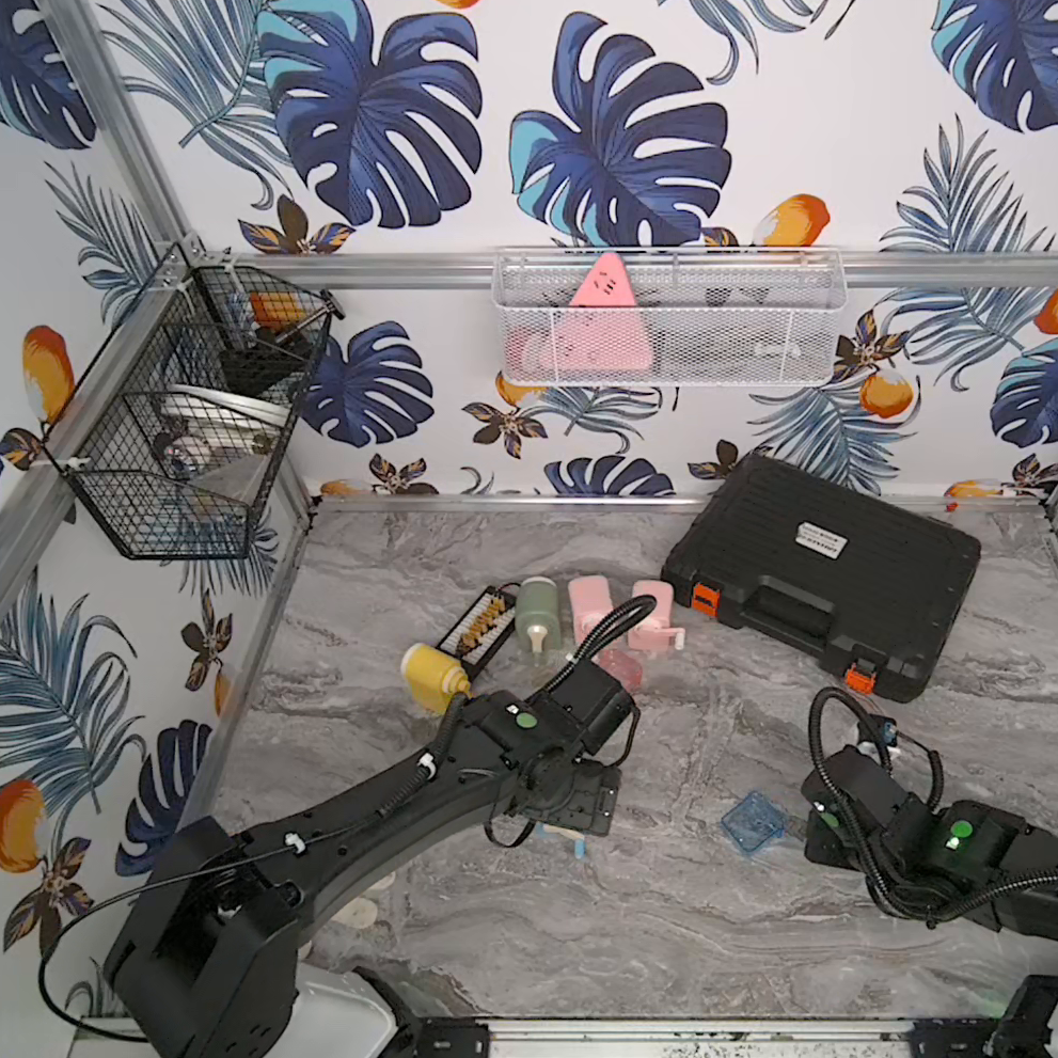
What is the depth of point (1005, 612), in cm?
111.6
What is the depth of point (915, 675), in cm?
97.2
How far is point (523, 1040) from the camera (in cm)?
78.7
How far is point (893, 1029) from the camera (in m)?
0.789
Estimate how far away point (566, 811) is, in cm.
75.5
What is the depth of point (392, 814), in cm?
50.0
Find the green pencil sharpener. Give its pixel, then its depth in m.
(540, 628), 1.019 m
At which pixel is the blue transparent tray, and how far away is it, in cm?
(752, 820), 92.1 cm
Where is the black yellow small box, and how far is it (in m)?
(483, 629), 1.073 m
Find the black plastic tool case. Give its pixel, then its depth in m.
(898, 588), 1.049 m
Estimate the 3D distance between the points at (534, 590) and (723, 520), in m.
0.286
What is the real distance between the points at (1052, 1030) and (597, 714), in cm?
44.4
